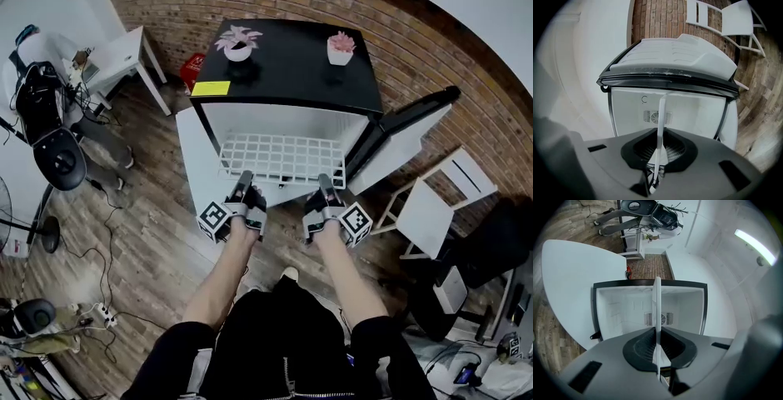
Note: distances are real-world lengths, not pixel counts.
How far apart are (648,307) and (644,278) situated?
93.1cm

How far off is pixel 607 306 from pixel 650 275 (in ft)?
3.746

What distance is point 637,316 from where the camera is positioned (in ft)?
1.222

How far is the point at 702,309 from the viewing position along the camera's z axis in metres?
0.198

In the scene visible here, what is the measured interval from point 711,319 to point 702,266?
1634mm

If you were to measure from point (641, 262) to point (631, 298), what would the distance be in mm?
1479

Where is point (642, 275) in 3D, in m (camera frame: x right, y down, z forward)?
(-0.316, -0.518, 1.196)

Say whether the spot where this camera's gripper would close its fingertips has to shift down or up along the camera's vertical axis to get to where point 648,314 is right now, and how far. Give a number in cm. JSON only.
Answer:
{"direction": "down", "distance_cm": 4.9}

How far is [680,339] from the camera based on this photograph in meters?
0.061

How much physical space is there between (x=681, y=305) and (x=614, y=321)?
388 millimetres

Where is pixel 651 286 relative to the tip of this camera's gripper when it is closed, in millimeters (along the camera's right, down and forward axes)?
(-28, -91, 68)

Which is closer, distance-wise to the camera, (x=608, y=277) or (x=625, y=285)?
(x=625, y=285)

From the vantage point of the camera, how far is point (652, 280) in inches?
6.95

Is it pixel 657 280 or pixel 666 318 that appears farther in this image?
pixel 666 318

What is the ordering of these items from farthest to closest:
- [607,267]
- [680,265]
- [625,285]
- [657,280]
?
[680,265]
[607,267]
[625,285]
[657,280]

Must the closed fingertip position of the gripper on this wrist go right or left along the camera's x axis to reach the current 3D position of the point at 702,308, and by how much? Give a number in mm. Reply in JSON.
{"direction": "right", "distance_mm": 167}

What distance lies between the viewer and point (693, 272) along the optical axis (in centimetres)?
124.8

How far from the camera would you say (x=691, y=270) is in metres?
1.282

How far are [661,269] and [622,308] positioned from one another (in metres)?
1.293

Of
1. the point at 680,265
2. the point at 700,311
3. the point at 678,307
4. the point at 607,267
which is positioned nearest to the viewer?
the point at 700,311

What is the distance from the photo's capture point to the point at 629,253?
99.9 cm

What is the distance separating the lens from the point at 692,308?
0.249 meters

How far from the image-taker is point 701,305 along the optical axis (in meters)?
0.204

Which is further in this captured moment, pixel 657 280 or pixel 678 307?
pixel 678 307

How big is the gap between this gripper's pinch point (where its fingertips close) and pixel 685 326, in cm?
26.8

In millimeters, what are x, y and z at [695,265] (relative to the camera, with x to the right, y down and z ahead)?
(1098, -978, 1416)

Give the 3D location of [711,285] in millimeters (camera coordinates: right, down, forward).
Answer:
(1315, -332, 1134)
